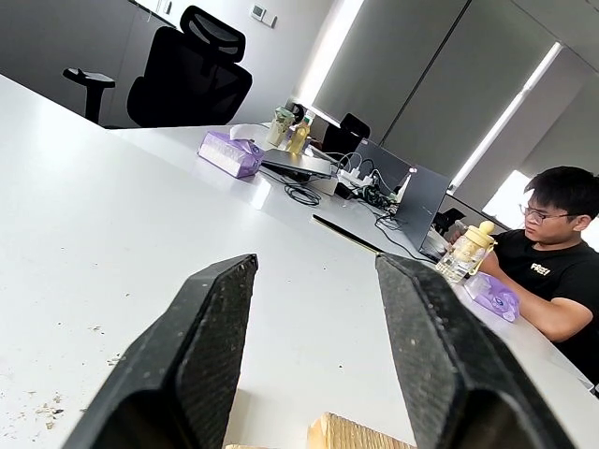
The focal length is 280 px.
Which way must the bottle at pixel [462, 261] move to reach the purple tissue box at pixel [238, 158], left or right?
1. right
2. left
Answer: 2
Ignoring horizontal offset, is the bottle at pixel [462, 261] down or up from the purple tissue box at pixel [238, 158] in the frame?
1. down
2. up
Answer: 1
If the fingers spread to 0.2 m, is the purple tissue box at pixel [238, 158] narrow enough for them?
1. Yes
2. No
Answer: 1
